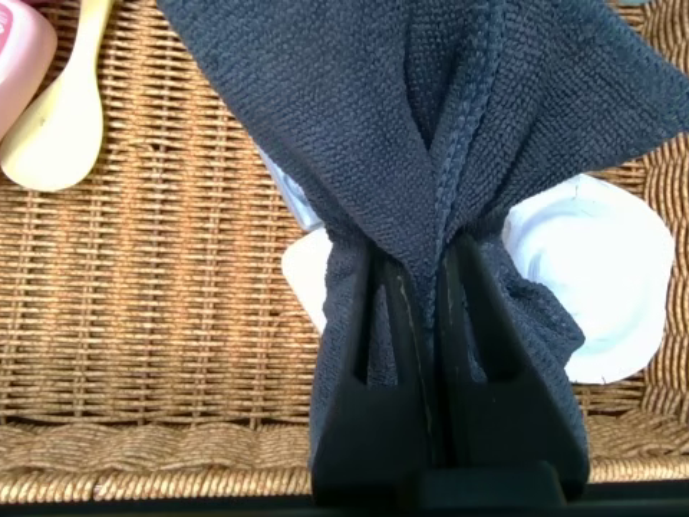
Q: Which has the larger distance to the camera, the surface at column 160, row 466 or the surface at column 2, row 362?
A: The surface at column 2, row 362.
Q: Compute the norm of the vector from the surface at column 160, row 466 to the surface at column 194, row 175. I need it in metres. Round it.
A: 0.13m.
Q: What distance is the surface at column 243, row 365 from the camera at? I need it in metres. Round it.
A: 0.23m.
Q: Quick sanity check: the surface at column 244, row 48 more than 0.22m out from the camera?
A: No.
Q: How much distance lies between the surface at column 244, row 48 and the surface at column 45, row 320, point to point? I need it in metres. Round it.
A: 0.19m.
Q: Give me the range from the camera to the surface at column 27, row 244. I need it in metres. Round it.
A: 0.22m.
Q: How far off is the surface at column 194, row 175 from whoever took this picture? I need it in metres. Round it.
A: 0.23m.
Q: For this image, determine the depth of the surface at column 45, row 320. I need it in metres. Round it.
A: 0.22m.
